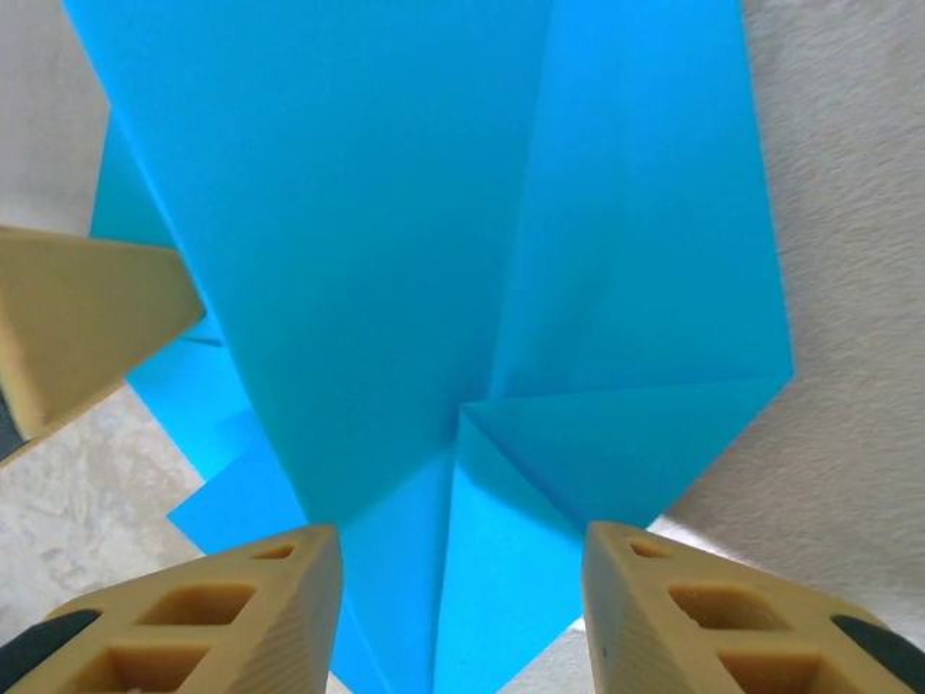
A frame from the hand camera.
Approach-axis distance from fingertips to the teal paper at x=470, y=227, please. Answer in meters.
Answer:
0.020
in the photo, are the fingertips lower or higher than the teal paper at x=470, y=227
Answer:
lower
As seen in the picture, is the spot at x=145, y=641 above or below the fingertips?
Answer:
below
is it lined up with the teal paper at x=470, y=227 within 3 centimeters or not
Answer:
no
